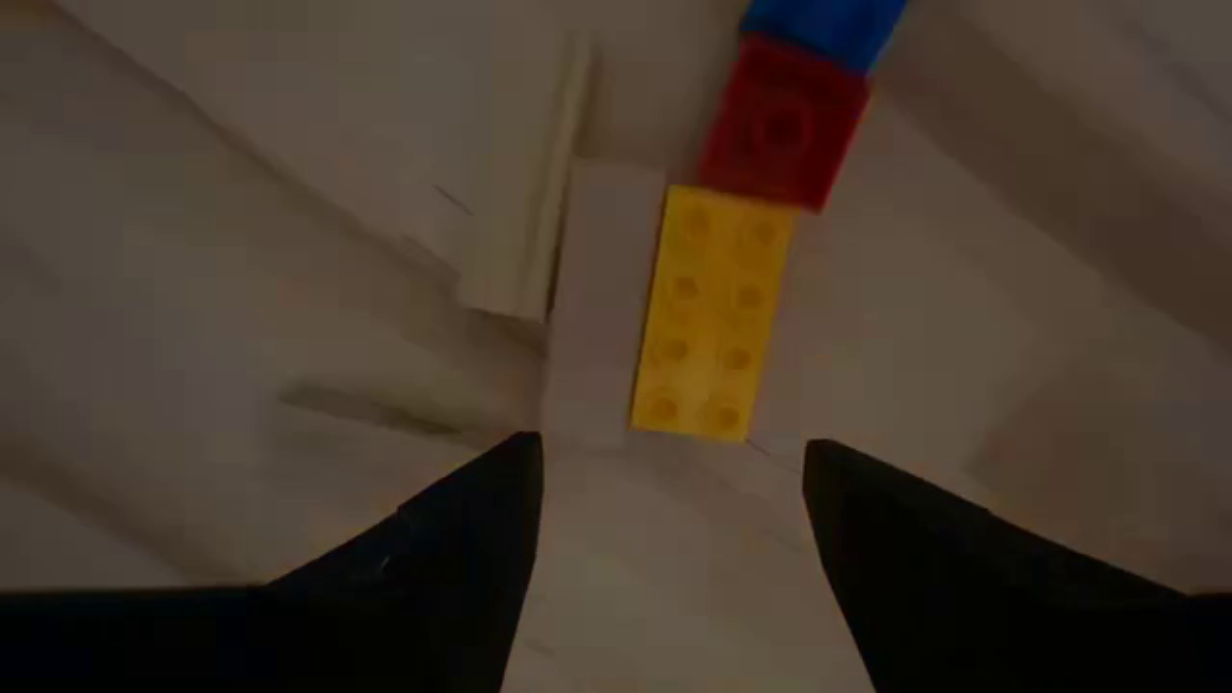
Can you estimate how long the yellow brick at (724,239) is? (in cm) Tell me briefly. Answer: That's around 6.3 centimeters.
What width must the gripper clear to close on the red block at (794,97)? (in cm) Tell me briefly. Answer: About 3.1 centimeters, judging by the image.
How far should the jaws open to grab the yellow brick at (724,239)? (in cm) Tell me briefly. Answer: roughly 3.2 centimeters
